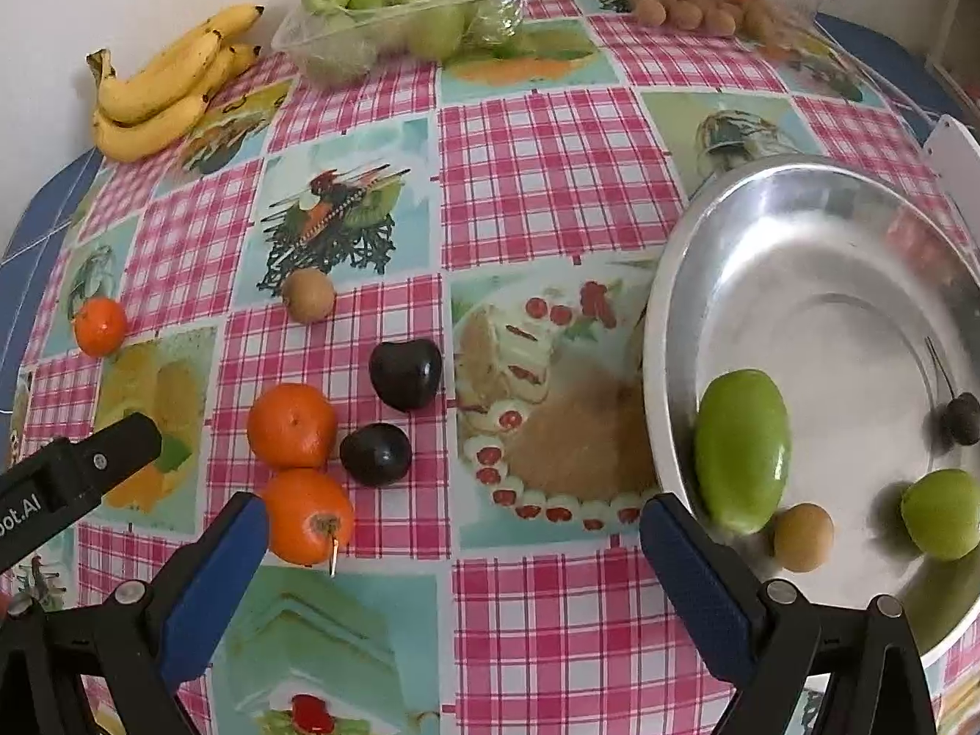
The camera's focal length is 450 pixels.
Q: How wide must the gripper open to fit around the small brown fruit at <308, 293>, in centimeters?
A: 2.3
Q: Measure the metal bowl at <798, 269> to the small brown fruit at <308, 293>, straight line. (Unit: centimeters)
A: 22.6
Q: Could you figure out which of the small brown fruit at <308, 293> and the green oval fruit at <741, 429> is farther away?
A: small brown fruit
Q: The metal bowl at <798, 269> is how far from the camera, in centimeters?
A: 16.0
